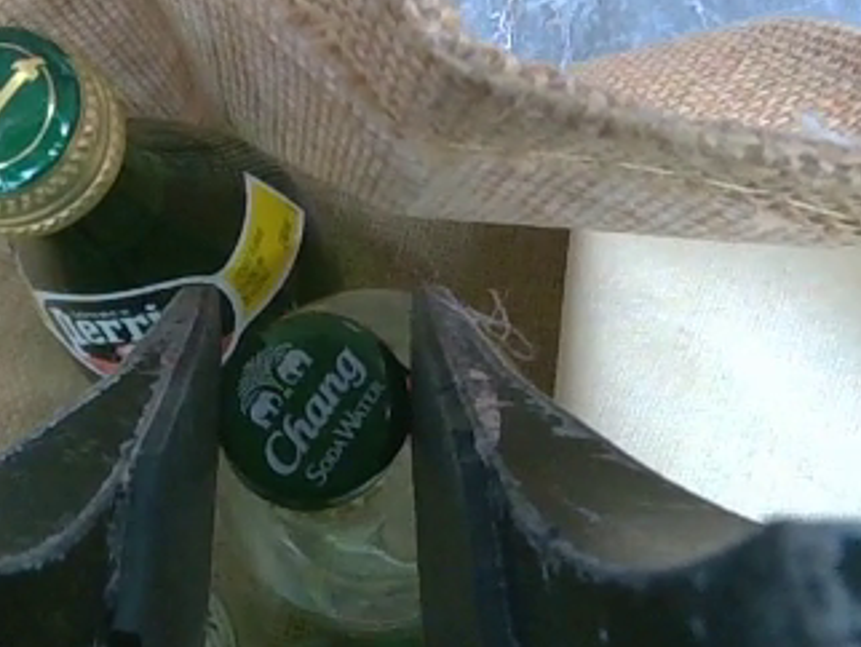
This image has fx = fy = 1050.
- To bring the green Perrier bottle @ (22, 135) over to the green cap @ (316, 402), does the robot need to move it down or up in the image?
= down
- Horizontal direction for moving the green Perrier bottle @ (22, 135) to the green cap @ (316, 402)? (left/right)
= right
